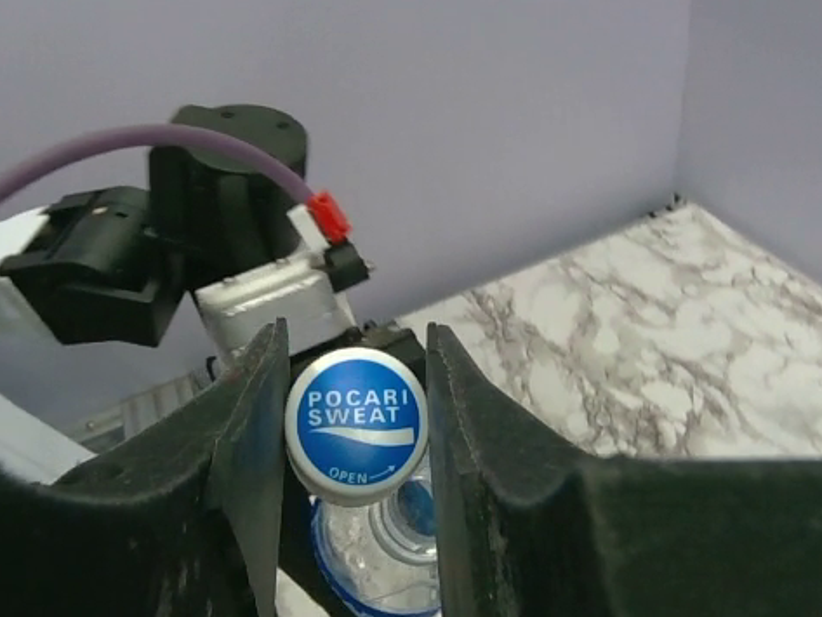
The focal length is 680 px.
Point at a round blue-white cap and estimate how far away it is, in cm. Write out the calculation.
Position in the image: (355, 423)
Opposite edges: (356, 348), (356, 504)
Span in the image = 504 - 348 = 156 px
True span ≈ 3.0 cm
Distance from the camera = focal length * true span / span in the image = 680 * 3.0 / 156 = 13.1 cm
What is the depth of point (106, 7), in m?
0.610
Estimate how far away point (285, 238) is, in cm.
31.3
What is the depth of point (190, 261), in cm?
34.2
